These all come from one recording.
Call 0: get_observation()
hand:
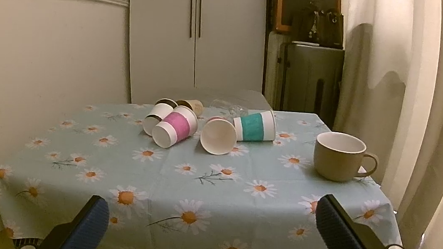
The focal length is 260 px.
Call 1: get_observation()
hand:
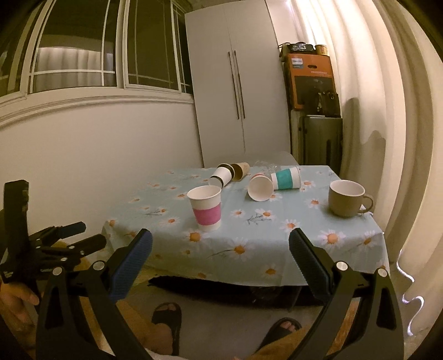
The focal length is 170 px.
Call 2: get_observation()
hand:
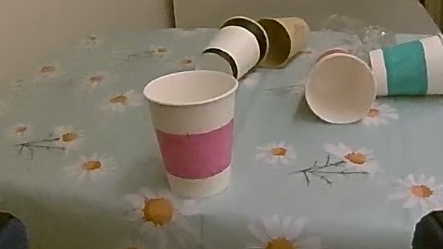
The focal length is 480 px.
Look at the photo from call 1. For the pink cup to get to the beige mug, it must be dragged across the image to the right.
